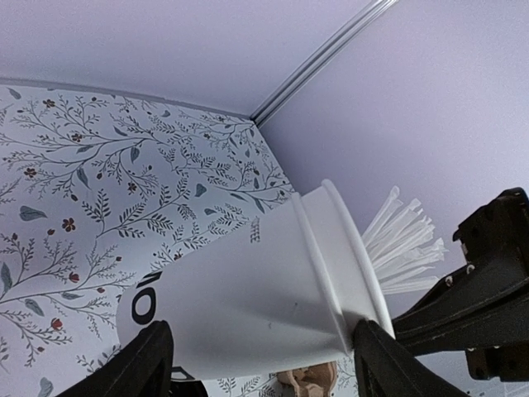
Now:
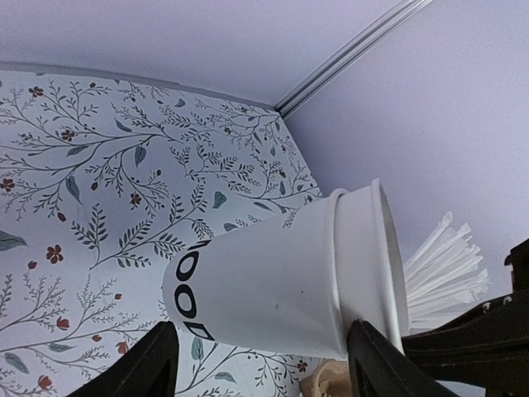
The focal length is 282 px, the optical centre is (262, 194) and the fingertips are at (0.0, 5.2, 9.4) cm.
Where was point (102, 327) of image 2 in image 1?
[106, 281]
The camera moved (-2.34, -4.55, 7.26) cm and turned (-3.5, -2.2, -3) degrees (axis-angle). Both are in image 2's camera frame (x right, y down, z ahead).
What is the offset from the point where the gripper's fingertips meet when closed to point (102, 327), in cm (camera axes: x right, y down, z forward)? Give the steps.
Match in image 1: (106, 281)
Lens distortion: too large to triangulate
Depth ≈ 19.7 cm
Right of the camera ≈ -13.6 cm
Down from the camera ≈ 11.4 cm
Offset = (right, down, depth) - fingertips = (-13.6, 11.4, 19.7) - (0.0, 5.2, 9.4) = (-13.6, 6.2, 10.3) cm
Is that point where the fingertips would close? no
